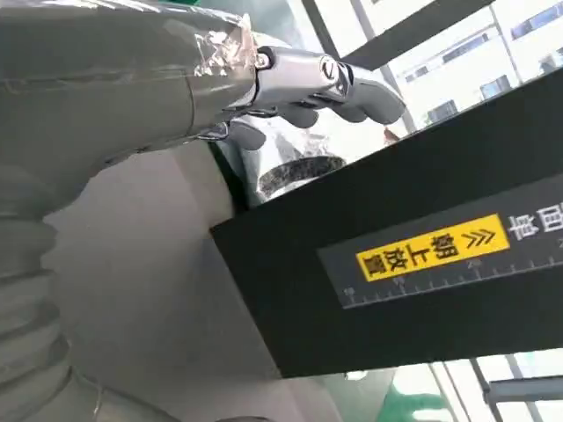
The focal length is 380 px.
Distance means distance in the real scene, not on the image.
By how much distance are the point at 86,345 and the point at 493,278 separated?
229mm

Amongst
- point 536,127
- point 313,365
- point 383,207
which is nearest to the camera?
point 536,127

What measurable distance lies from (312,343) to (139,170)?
0.596 ft

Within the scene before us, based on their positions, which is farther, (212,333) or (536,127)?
(212,333)

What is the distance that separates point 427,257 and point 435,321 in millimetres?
44

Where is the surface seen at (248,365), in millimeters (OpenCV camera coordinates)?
(-25, 121, 298)

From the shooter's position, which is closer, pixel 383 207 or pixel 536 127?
pixel 536 127

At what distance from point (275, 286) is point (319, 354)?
63mm

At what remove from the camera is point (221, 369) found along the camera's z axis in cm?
27.7

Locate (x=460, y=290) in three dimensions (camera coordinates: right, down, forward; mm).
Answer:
(106, 47, 214)

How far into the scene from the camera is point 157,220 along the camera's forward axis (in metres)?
0.277

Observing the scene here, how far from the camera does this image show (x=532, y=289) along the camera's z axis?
19.2 cm

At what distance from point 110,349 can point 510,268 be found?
0.230 meters

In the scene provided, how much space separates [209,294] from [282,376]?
0.323 ft

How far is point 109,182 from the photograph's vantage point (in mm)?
257

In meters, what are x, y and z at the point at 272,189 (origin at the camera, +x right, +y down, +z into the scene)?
(-0.008, -0.020, 0.346)

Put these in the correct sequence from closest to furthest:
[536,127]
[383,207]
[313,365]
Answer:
[536,127]
[383,207]
[313,365]

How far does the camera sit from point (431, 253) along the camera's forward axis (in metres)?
0.217

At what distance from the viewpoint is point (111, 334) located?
8.88 inches

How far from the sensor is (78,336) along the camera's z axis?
21.2 cm

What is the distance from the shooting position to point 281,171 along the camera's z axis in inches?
13.95

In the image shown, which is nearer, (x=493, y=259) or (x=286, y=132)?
(x=493, y=259)

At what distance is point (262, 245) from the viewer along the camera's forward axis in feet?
0.942
